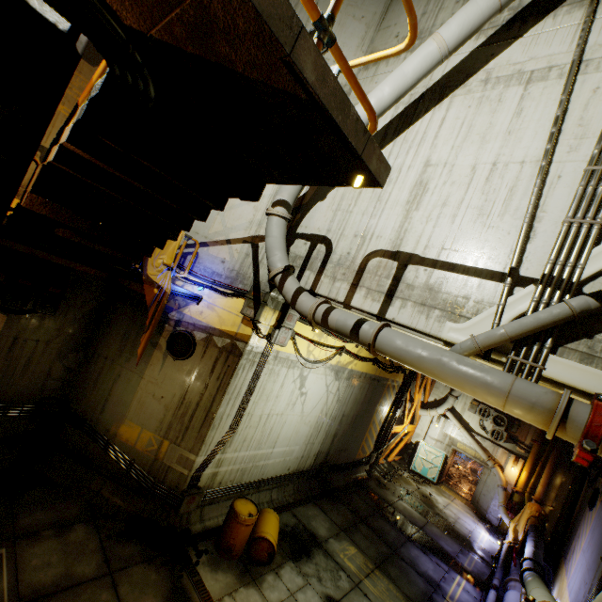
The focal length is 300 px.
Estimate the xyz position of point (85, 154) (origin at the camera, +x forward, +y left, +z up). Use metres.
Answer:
(3.85, 2.76, 1.87)

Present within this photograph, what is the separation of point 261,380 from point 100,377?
4525mm

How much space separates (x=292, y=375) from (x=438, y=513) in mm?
12737

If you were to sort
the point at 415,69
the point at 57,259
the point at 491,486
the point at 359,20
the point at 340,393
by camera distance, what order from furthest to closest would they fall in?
the point at 491,486 → the point at 340,393 → the point at 359,20 → the point at 57,259 → the point at 415,69

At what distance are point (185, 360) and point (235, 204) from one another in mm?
4559

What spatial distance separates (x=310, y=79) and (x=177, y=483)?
30.8 feet

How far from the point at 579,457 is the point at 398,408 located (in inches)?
601

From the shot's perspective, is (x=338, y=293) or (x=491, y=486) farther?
(x=491, y=486)

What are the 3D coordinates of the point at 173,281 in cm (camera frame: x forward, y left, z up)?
(848, 359, 54)

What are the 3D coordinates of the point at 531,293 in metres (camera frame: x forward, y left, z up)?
(4.43, -3.40, 0.10)

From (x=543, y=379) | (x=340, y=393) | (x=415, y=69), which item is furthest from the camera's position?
(x=340, y=393)

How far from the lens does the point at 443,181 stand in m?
5.92

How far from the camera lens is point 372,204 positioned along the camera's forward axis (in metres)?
6.80

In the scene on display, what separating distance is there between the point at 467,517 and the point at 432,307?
17699 mm

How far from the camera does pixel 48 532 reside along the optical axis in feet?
21.8

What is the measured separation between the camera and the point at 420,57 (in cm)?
556

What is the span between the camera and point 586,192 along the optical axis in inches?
171

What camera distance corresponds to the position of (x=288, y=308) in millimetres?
8602

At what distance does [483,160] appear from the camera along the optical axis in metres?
5.56

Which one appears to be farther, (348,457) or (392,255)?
(348,457)

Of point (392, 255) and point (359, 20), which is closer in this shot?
point (392, 255)

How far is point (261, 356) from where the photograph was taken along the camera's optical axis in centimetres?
860

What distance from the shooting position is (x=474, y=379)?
4133 mm
